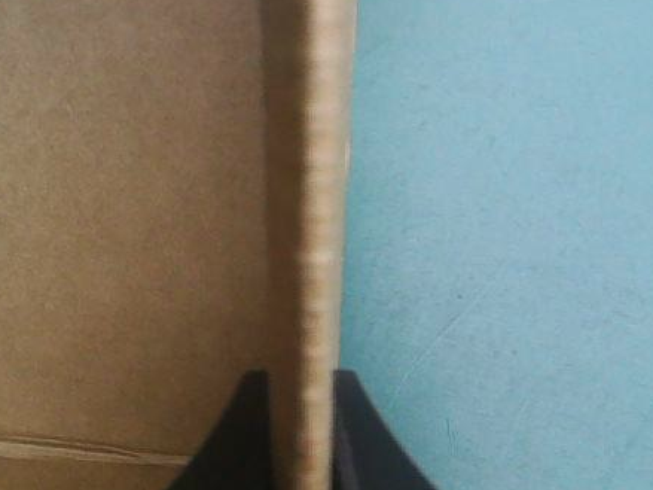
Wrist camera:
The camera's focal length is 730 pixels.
- Can you tell how far the point at (213, 489) is from the camera?
- 3.3 in
- Is the point at (195, 66) set back farther from the camera than the point at (521, 173)?
- no
- In terms of distance to the camera, which is greater: the point at (33, 52) or the point at (408, 320)?
- the point at (408, 320)
- What's the z-distance of the point at (444, 113) from the camera?
- 13.1 in
- distance camera the point at (623, 472)
- 12.1 in
